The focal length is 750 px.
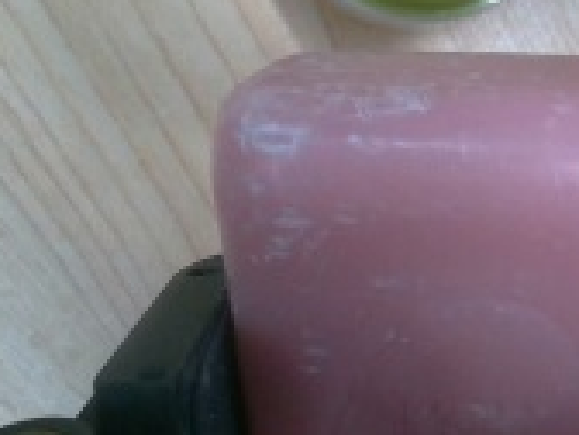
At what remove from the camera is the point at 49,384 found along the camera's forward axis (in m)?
0.15

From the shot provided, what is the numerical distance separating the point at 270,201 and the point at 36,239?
0.10 metres

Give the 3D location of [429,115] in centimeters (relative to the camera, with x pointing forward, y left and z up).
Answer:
(6.0, -1.1, 0.8)

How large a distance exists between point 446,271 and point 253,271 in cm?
1.7

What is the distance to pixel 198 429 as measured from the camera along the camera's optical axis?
0.06m

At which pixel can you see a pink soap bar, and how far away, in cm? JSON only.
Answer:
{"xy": [480, 336], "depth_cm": 6.3}

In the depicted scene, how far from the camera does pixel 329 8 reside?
13.8 centimetres

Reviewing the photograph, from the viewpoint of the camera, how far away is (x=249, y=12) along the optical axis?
140 millimetres

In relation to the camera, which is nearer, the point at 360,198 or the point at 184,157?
the point at 360,198

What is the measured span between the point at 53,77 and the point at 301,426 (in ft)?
0.31

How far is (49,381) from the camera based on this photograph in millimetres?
152

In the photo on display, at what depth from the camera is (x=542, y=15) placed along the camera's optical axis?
137 mm

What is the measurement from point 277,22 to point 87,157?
42 mm

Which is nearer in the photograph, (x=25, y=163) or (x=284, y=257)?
(x=284, y=257)

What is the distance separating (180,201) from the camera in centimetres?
14.5

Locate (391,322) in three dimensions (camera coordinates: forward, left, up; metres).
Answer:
(0.064, -0.009, -0.009)

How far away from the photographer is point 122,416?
0.06m
